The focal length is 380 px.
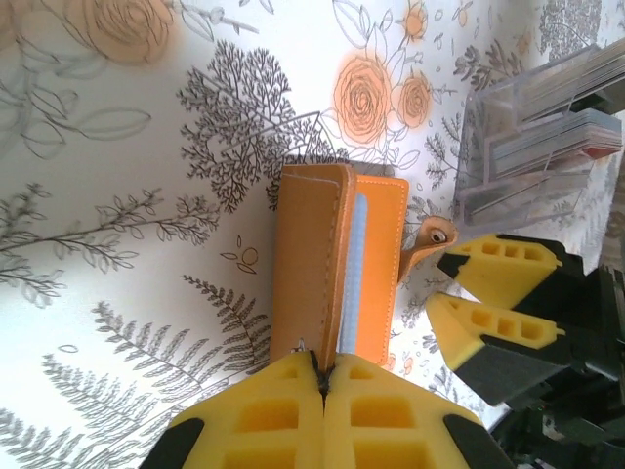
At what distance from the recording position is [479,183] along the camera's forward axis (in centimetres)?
24.8

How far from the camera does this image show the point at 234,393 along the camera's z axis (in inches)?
2.79

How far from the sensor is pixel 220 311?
15.0 centimetres

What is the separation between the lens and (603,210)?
1.855ft

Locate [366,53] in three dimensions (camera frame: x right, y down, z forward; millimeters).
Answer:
(24, -84, 175)

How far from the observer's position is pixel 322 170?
0.338 ft

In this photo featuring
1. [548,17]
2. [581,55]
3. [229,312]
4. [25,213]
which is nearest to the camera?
[25,213]

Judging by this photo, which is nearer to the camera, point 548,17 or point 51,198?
point 51,198

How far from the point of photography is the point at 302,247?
12.0cm

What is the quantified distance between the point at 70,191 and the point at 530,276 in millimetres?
232

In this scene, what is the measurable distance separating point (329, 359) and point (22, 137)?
0.319 ft

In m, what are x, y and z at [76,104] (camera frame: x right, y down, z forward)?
(-0.067, -0.037, 0.105)

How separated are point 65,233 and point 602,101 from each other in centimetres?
26.5

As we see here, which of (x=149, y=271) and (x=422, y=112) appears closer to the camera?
(x=149, y=271)

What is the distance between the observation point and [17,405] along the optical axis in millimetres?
110

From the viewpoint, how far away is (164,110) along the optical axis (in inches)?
4.77

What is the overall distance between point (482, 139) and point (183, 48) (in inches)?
7.57

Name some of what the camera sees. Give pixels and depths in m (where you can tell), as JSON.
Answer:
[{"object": "clear rack", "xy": [493, 107]}, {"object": "card holder", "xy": [312, 263], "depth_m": 0.109}]
